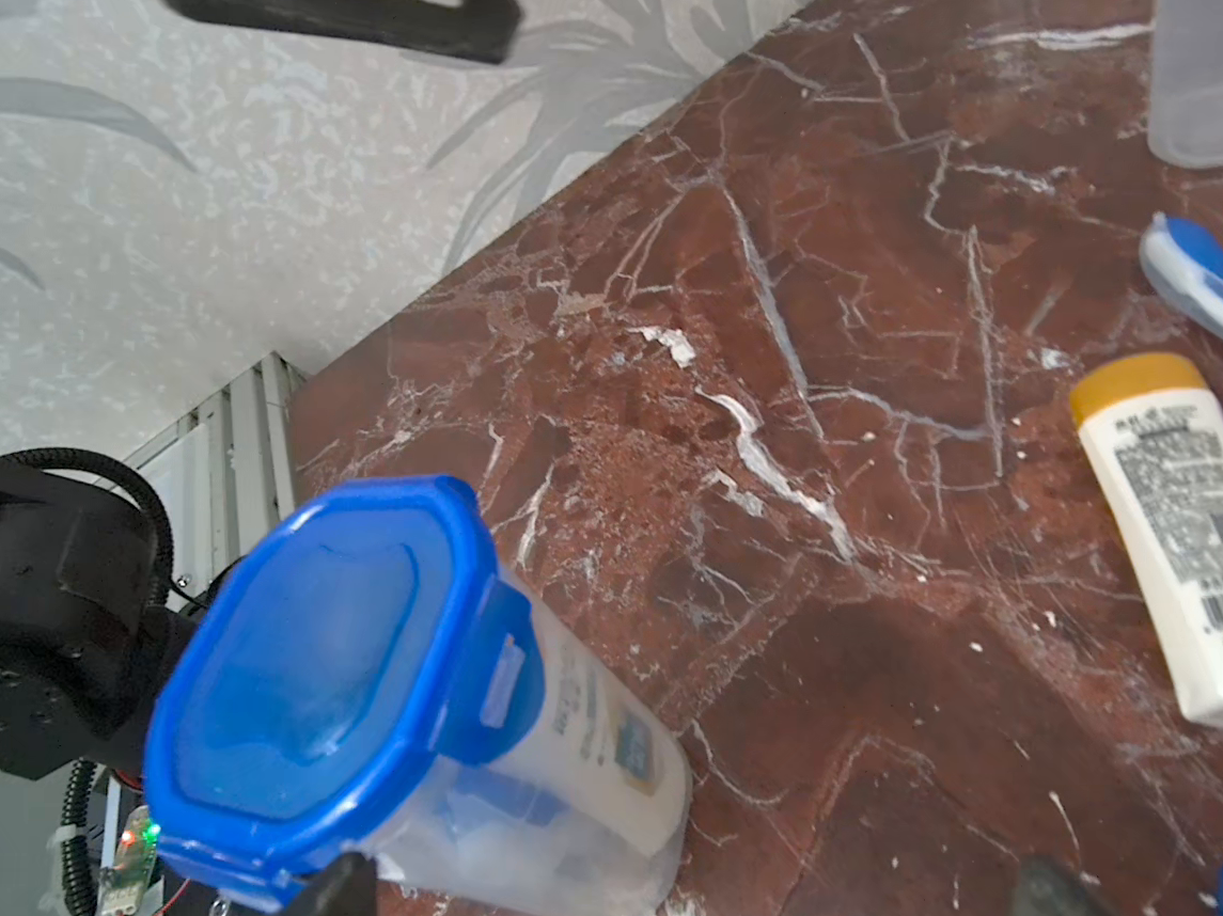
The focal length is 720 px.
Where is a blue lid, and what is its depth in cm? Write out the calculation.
Location: (359, 666)
Edges: (150, 801), (496, 566)
Apparent size = sqrt((496 - 150)^2 + (801 - 566)^2) = 418 px
True size ≈ 8.3 cm
Distance = focal length * true size / apparent size = 720 * 8.3 / 418 = 14.3 cm
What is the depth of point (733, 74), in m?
0.542
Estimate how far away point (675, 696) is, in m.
0.281
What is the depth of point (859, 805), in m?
0.234
